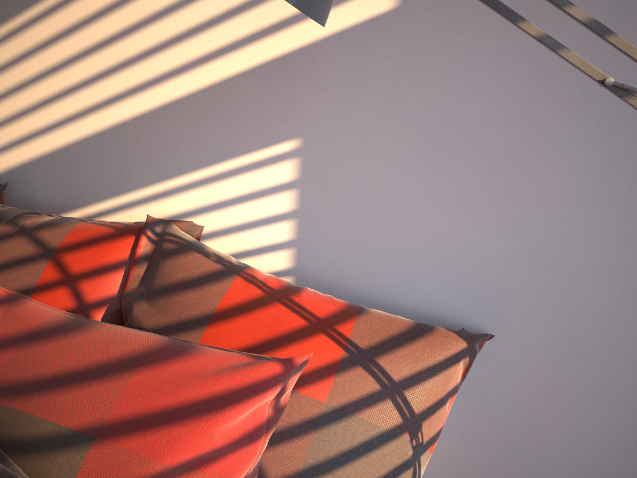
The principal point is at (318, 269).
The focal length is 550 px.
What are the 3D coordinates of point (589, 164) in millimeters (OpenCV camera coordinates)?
(495, -192, 1006)

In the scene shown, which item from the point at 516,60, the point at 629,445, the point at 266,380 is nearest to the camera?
the point at 266,380

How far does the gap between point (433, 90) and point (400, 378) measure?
56cm

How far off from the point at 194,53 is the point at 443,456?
1.10 m

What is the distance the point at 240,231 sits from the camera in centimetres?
136

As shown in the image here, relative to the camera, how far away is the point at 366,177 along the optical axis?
1187 millimetres

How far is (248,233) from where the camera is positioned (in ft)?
4.42

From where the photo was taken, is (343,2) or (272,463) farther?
(343,2)

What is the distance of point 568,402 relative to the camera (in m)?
1.13

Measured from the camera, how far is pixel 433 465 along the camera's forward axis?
1302 millimetres

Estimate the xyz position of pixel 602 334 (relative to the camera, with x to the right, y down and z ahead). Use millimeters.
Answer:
(553, 127, 1073)

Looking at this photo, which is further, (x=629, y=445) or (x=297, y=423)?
(x=629, y=445)

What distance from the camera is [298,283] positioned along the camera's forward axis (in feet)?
4.35

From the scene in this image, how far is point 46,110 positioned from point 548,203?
4.30ft

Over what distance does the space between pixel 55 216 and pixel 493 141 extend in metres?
1.04

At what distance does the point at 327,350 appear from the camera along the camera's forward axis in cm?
100

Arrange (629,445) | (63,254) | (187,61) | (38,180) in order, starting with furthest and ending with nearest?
(38,180), (187,61), (63,254), (629,445)

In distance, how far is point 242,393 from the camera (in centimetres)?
78

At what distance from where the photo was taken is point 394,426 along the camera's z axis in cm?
97

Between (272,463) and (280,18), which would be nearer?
(272,463)

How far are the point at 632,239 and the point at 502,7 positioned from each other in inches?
24.2

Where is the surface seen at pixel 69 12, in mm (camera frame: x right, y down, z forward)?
(-632, -651, 1397)

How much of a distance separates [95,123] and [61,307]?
0.55 m
